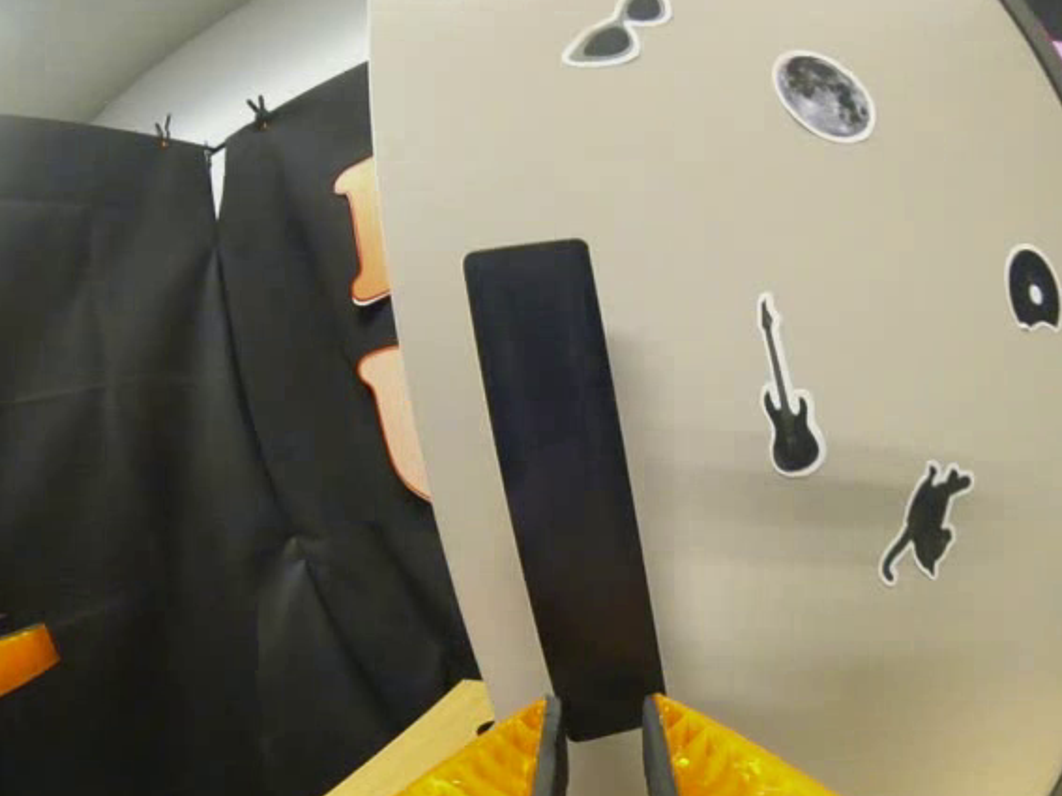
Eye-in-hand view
From where the picture was taken, the tall black handle seen at (566,472) is about 128 millimeters away.
Measured across, the tall black handle seen at (566,472) comes to 26 millimeters.
